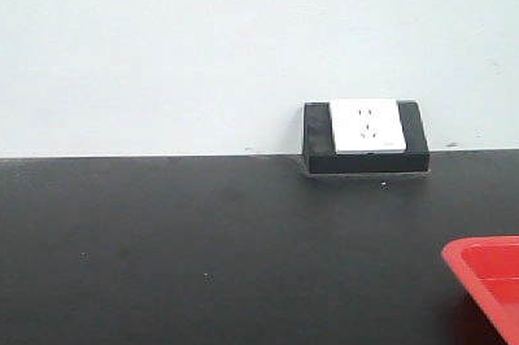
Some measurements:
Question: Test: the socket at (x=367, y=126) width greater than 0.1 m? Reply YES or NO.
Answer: NO

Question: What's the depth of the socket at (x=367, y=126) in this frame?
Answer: Approximately 79.1 cm

